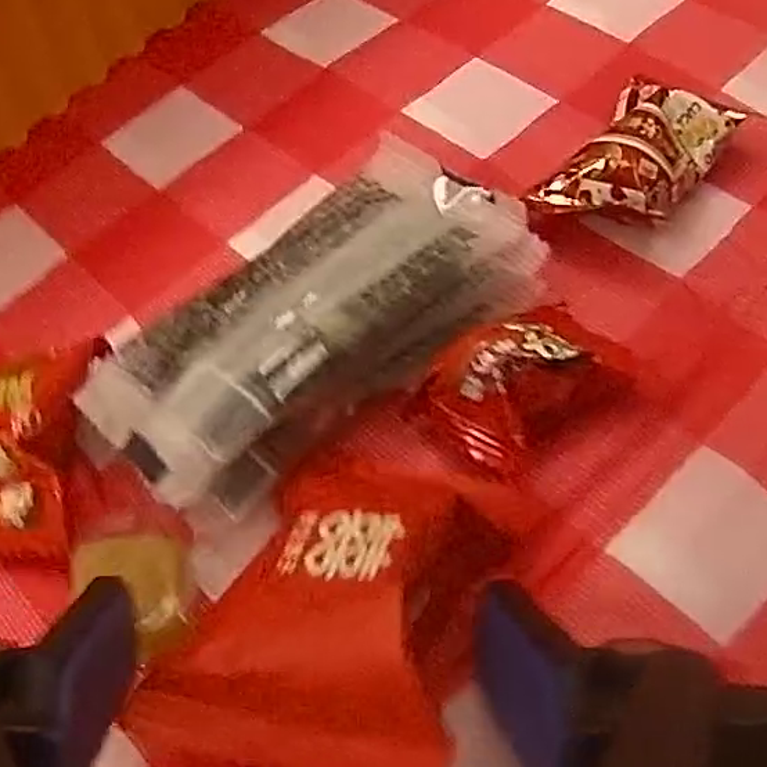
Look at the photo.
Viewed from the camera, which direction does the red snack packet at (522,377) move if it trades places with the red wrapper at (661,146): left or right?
right
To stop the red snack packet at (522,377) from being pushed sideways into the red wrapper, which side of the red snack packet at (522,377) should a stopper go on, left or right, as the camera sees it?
right
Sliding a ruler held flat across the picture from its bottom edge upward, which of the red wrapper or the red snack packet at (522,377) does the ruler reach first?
the red snack packet
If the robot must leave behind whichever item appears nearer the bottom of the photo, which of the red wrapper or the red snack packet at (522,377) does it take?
the red wrapper
